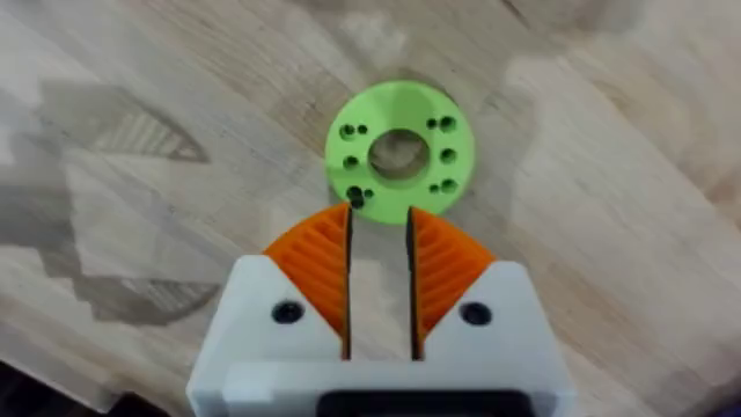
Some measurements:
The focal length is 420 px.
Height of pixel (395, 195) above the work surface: 17 mm
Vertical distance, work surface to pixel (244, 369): 197 mm
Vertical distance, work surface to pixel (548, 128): 0 mm
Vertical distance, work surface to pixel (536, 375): 198 mm
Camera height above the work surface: 264 mm
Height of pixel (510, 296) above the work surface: 172 mm
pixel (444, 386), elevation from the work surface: 202 mm
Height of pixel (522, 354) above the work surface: 192 mm
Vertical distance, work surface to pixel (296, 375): 199 mm
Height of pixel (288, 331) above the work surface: 185 mm
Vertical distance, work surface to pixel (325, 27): 0 mm
